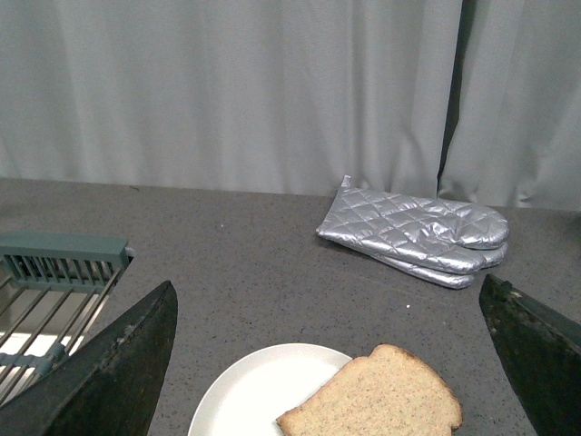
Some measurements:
sideways alignment to the bread at (377, 403) = right by 6 centimetres
Gripper-view vertical move to the bread at (377, 403) = down
the bread at (377, 403) forward distance from tips along the gripper's pointing direction = 11 centimetres
